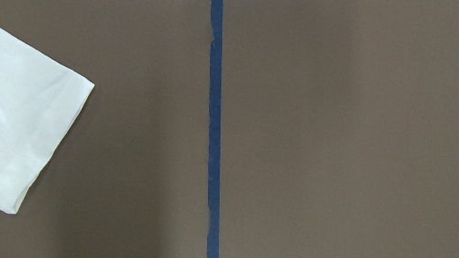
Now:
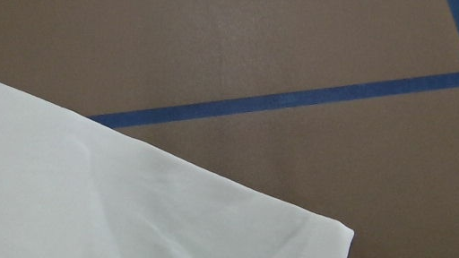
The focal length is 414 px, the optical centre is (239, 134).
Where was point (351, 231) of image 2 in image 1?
[92, 84]
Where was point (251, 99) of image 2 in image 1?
out of view
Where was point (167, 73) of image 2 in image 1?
out of view
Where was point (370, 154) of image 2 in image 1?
[119, 35]
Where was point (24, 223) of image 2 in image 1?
out of view
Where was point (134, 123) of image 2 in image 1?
out of view
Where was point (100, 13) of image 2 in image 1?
out of view
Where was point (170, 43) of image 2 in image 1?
out of view
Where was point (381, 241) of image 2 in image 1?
[112, 93]
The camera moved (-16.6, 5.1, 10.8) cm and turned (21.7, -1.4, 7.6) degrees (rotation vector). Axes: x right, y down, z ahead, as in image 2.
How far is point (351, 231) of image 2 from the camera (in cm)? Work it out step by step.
Same point in image 1: (92, 84)
Lens distortion: small
With the camera's turn undone = (92, 84) rotated by (-21.7, 1.4, -7.6) degrees = (104, 263)
Disparity in x = 104 - 351 = -247 px
Pixels from centre = 104 - 239 = -135 px
Depth = (focal length * move right - pixels from centre * move ahead) / disparity = (414 * (-16.6) - (-135) * 10.8) / (-247) = (-6872.4 - (-1458)) / (-247) = -5414.4 / (-247) = 21.9 cm
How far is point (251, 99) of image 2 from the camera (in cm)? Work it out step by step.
Same point in image 1: out of view, so can't triangulate
Estimated depth ~ 25.3 cm
